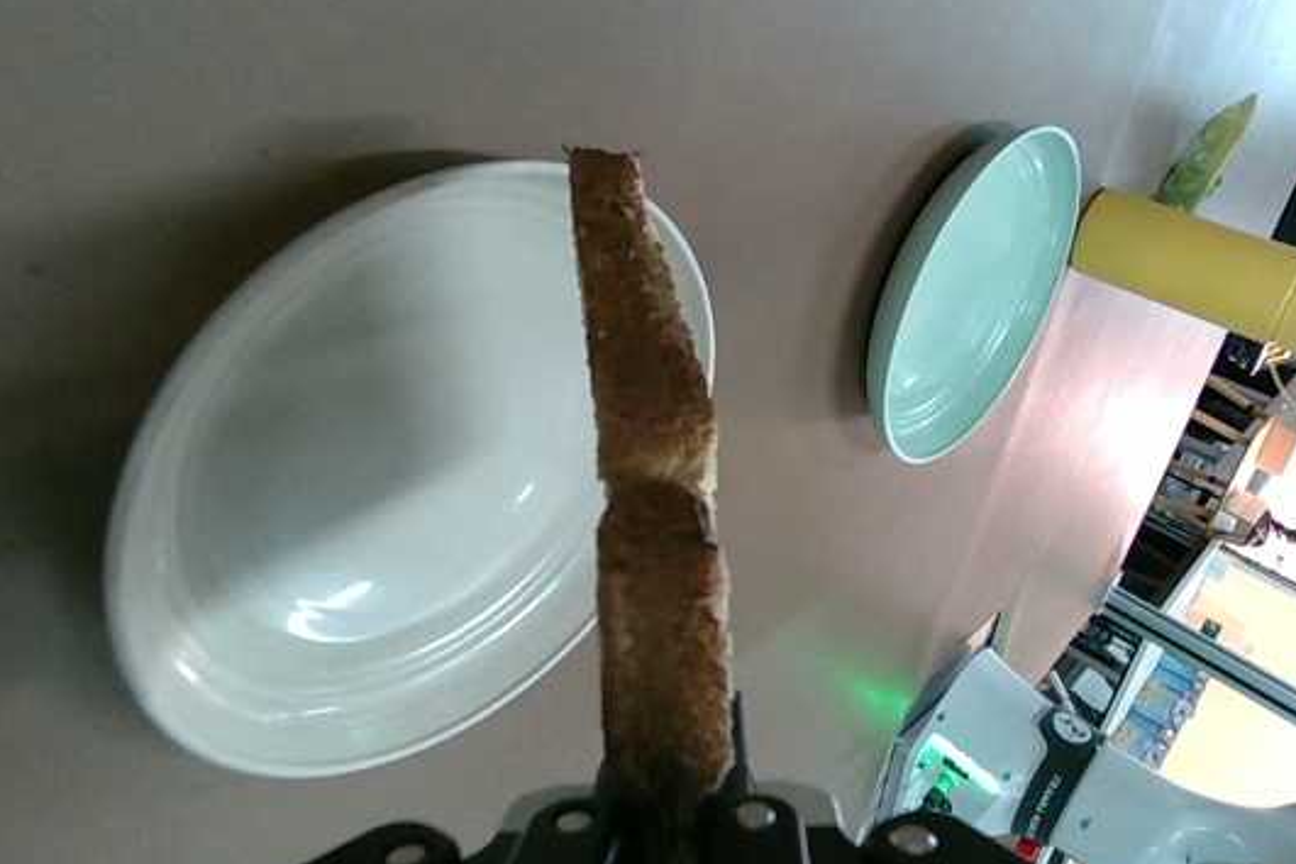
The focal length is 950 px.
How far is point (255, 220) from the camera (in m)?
0.22
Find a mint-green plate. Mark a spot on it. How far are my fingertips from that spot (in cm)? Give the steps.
Where the fingertips would meet: at (685, 746), depth ≈ 16.4 cm
Mint-green plate: at (984, 255), depth ≈ 55.1 cm
Ahead = object depth - fingertip depth = 55.1 - 16.4 = 38.7 cm
Right of the fingertips ≈ 15.0 cm
Down from the fingertips ≈ -14.0 cm
Total distance = √(ahead² + right² + down²) = √(38.7² + 15.0² + (-14.0)²) = 43.8 cm
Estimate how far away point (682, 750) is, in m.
0.12
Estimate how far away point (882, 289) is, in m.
0.48
